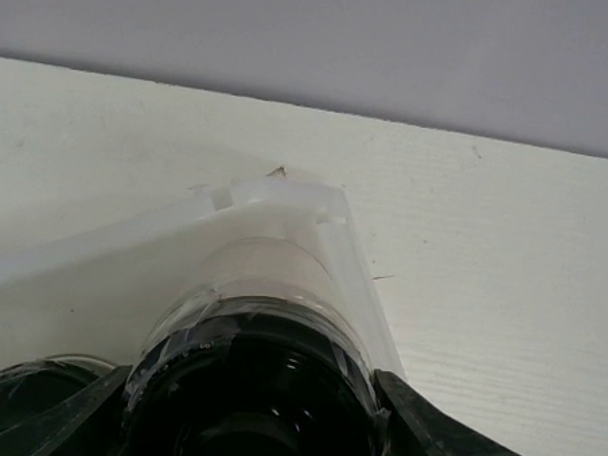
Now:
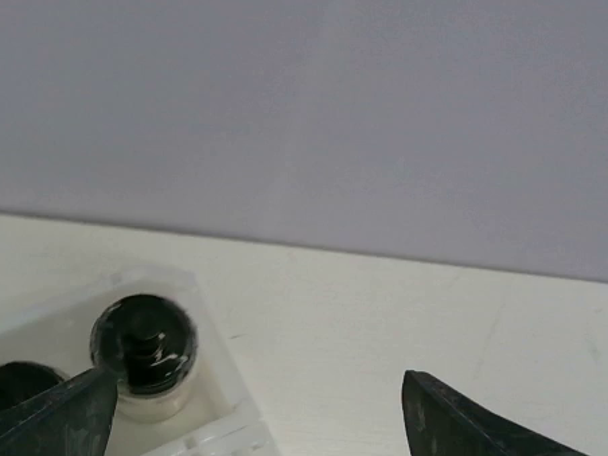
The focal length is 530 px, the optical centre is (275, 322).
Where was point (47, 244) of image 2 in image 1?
[104, 112]
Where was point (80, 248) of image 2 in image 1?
[151, 120]
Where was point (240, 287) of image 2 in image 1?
[396, 196]
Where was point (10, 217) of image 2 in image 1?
[50, 67]
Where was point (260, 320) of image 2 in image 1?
[423, 253]
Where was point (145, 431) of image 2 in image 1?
hidden
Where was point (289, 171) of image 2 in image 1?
out of view
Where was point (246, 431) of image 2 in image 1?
hidden
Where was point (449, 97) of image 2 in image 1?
out of view
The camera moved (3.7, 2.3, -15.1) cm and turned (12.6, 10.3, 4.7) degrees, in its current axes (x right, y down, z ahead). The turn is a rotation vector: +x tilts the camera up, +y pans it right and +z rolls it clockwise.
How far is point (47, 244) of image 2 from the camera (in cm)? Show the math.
Same point in image 1: (104, 112)
Lens distortion: small
With the camera's turn undone = (104, 112) rotated by (-12.6, -10.3, -4.7) degrees = (-8, 246)
Shift in x = -8 − 47 = -55 px
Pixels from centre = -8 − 275 = -283 px
Depth = (focal length × move right − pixels from centre × move ahead) / shift = (530 × 3.7 − (-283) × (-15.1)) / (-55) = (1961 − 4273.3) / (-55) = -2312.3 / (-55) = 42.0 cm
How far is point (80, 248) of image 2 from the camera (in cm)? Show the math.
Same point in image 1: (151, 120)
Lens distortion: small
With the camera's turn undone = (151, 120) rotated by (-12.6, -10.3, -4.7) degrees = (43, 252)
Shift in x = 43 − 80 = -37 px
Pixels from centre = 43 − 275 = -232 px
Depth = (focal length × move right − pixels from centre × move ahead) / shift = (530 × 3.7 − (-232) × (-15.1)) / (-37) = (1961 − 3503.2) / (-37) = -1542.2 / (-37) = 41.7 cm
